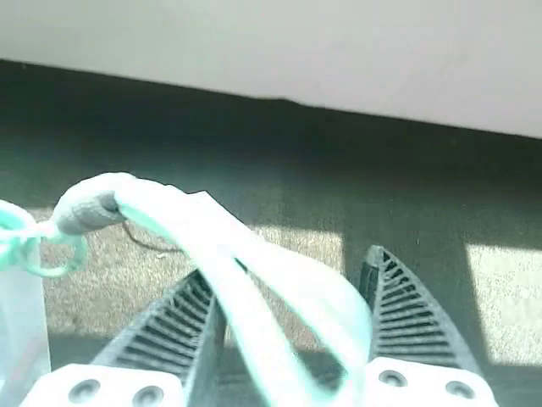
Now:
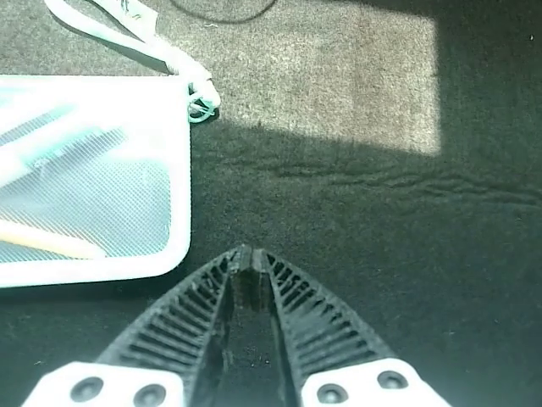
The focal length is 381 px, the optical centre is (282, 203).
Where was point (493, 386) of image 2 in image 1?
out of view
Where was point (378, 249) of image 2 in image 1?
out of view
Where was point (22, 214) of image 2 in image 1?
out of view
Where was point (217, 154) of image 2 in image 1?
hidden
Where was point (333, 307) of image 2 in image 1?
on the gripper
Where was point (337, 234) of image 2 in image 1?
out of view
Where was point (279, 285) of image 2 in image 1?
on the gripper
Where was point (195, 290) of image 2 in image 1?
on the gripper
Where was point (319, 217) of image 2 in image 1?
out of view
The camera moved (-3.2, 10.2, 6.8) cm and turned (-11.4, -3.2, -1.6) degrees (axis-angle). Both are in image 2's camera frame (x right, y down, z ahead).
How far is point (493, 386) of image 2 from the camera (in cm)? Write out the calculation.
Same point in image 1: out of view, so can't triangulate
Estimated depth ≈ 25.1 cm
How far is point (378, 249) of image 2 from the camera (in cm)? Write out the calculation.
Same point in image 1: out of view, so can't triangulate
Estimated depth ≈ 26.9 cm
